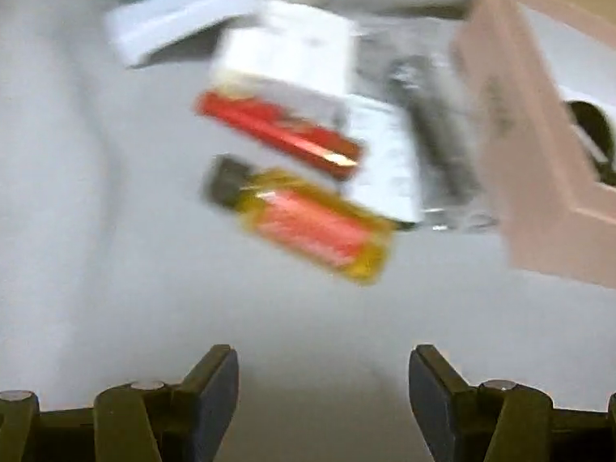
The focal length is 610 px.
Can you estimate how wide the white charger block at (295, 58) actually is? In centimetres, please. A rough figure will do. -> 7 centimetres
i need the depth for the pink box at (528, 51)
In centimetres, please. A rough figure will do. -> 33 centimetres
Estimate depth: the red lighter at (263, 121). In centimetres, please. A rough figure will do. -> 29 centimetres
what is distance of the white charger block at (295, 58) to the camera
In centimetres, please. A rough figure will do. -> 30 centimetres
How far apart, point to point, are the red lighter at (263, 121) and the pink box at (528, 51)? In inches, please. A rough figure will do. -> 6 inches
